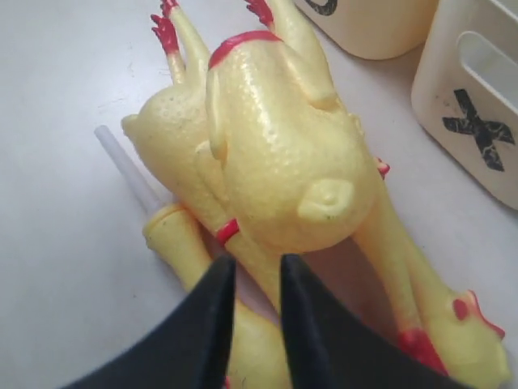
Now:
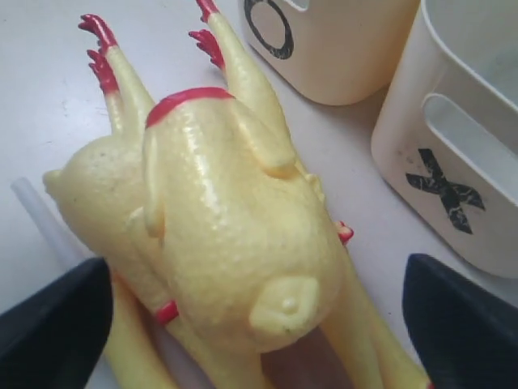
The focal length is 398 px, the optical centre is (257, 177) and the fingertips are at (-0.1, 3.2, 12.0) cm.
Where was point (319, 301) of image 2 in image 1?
[354, 200]
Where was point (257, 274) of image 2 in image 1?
[304, 175]
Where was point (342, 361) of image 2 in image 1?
[376, 271]
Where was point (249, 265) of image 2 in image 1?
[297, 168]
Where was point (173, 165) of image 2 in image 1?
[233, 96]
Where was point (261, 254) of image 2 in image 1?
[306, 159]
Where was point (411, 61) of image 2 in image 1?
[447, 3]
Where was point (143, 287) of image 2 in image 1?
[206, 211]
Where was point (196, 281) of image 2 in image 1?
[254, 184]
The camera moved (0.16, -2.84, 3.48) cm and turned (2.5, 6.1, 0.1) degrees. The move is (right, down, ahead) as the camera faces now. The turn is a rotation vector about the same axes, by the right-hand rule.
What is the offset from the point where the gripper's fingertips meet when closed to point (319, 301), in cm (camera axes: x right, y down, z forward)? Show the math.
Same point in image 1: (354, 200)
Lens distortion: small
Without the rotation = (354, 200) rotated by (-2.5, -6.1, -0.1) degrees = (310, 217)
Shift in y = 217 - 301 = -84 px
Pixels from centre = 217 - 177 = 40 px
Depth = (focal length * move down - pixels from centre * move ahead) / shift = (398 * (-2.84) - 40 * 3.48) / (-84) = (-1130.32 - 139.2) / (-84) = -1269.52 / (-84) = 15.1 cm
Right of the camera = (x - centre x) * depth / focal length = (319 - 257) * 15.1 / 398 = 2.4 cm
Down from the camera = (y - centre y) * depth / focal length = (301 - 177) * 15.1 / 398 = 4.7 cm
Offset = (right, down, depth) - fingertips = (2.4, 4.7, 15.1) - (-0.1, 3.2, 12.0) = (2.5, 1.5, 3.1) cm
If I closed now, would that point be between the fingertips? no
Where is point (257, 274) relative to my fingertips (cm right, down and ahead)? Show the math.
Same point in image 1: (304, 175)
Lens distortion: small
Without the rotation = (304, 175) rotated by (-2.5, -6.1, -0.1) degrees = (261, 192)
Shift in y = 192 - 274 = -82 px
Pixels from centre = 192 - 177 = 15 px
Depth = (focal length * move down - pixels from centre * move ahead) / shift = (398 * (-2.84) - 15 * 3.48) / (-82) = (-1130.32 - 52.2) / (-82) = -1182.52 / (-82) = 14.4 cm
Right of the camera = (x - centre x) * depth / focal length = (257 - 257) * 14.4 / 398 = 0.0 cm
Down from the camera = (y - centre y) * depth / focal length = (274 - 177) * 14.4 / 398 = 3.5 cm
Offset = (right, down, depth) - fingertips = (0.0, 3.5, 14.4) - (-0.1, 3.2, 12.0) = (0.1, 0.3, 2.4) cm
If I closed now, would that point be between the fingertips? no
